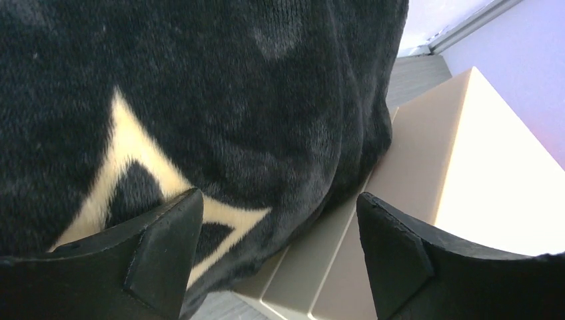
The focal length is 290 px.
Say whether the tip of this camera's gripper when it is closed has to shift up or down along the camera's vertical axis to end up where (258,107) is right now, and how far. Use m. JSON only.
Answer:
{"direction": "up", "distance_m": 0.046}

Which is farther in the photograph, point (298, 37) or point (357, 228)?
point (357, 228)

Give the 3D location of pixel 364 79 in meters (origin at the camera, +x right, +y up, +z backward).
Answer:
(0.060, 0.060, -0.208)

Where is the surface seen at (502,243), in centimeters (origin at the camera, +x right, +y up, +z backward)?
(14.7, -5.5, -19.0)

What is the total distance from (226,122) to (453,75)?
2.605 feet

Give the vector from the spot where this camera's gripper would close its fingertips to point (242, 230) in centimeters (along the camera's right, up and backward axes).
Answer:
(-2.1, -2.3, -2.3)

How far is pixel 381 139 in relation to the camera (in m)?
0.24

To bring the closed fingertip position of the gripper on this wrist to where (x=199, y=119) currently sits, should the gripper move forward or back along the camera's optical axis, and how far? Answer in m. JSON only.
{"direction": "back", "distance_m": 0.020}

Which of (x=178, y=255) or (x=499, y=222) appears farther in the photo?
(x=499, y=222)

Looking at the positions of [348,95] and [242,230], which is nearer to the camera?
[242,230]

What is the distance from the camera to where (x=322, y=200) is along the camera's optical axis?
9.14 inches

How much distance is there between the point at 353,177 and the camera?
0.775 feet

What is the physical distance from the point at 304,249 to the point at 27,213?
0.20m

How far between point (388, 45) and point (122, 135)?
7.48 inches

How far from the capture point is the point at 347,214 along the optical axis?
23.8 centimetres

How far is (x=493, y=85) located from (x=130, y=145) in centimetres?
82.4

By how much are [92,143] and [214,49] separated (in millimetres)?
61

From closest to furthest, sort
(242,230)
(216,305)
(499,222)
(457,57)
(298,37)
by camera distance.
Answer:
(298,37)
(242,230)
(499,222)
(216,305)
(457,57)

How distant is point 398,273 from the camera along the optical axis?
94mm

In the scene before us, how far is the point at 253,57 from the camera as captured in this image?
13.8 cm

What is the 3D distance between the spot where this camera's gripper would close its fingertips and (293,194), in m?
0.04

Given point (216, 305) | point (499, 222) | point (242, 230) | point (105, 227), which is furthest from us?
point (216, 305)

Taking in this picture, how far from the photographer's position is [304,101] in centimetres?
16.5

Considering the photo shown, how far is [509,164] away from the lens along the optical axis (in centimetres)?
22.3

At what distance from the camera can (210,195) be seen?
0.481 ft

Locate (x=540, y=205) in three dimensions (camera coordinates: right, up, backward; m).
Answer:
(0.210, -0.036, -0.232)

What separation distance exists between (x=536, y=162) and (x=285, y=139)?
0.778 ft
